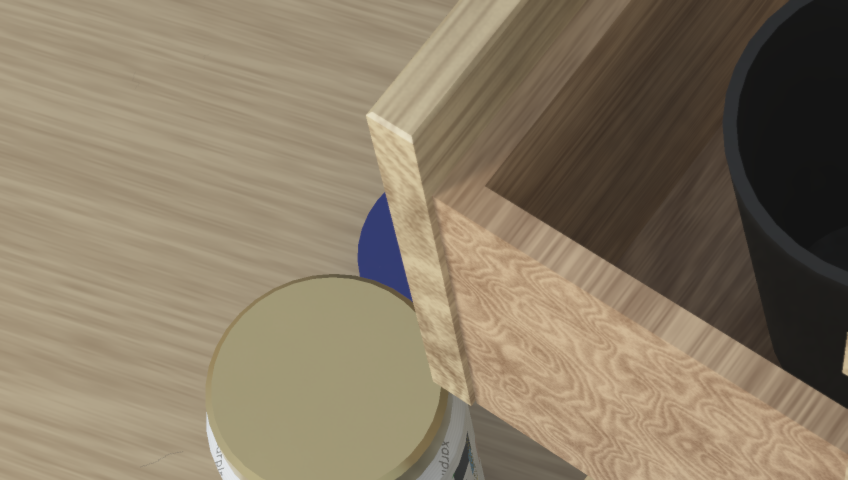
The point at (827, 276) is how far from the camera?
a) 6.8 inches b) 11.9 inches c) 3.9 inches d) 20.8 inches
d

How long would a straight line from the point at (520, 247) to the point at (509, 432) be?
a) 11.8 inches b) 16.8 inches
a

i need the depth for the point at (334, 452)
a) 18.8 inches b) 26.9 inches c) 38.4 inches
b

